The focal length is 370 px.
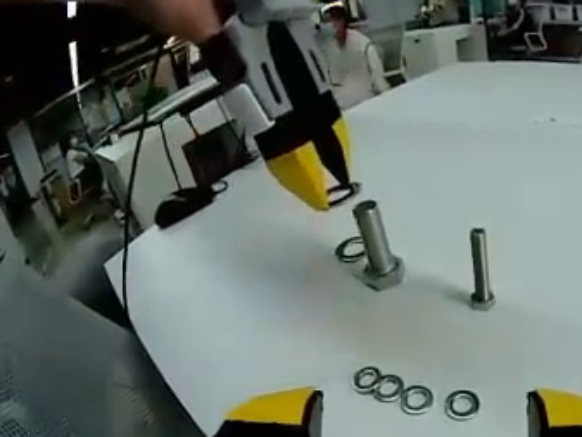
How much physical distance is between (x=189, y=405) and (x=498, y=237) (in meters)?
0.288

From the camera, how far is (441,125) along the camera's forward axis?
22.16 inches

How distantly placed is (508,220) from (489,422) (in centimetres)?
20.1

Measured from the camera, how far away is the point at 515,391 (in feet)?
0.512

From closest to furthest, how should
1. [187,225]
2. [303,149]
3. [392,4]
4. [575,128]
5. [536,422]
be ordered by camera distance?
[536,422], [303,149], [575,128], [187,225], [392,4]

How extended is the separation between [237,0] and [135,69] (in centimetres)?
497.1

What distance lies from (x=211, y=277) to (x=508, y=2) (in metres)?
4.924

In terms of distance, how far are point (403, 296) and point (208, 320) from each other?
0.593 feet

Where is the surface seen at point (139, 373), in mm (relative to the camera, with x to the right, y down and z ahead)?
(-152, 136, 299)

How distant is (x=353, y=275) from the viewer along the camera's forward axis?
305 mm

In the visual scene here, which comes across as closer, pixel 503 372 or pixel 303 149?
pixel 503 372

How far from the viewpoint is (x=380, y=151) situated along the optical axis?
54.0 cm

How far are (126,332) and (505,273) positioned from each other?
379 millimetres

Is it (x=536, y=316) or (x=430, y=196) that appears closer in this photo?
(x=536, y=316)

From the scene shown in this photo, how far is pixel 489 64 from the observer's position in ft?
3.148

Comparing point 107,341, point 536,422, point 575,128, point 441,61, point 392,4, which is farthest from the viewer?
point 392,4

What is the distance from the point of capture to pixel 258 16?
18.4cm

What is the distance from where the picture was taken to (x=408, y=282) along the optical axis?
10.65 inches

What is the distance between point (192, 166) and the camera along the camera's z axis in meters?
2.250

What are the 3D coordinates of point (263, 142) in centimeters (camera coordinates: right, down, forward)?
(-1.8, -4.6, 22.2)

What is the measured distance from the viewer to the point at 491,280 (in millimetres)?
235

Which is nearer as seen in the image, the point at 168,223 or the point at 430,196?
the point at 430,196

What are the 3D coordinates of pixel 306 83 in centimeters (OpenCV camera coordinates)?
(0.7, -9.2, 24.2)
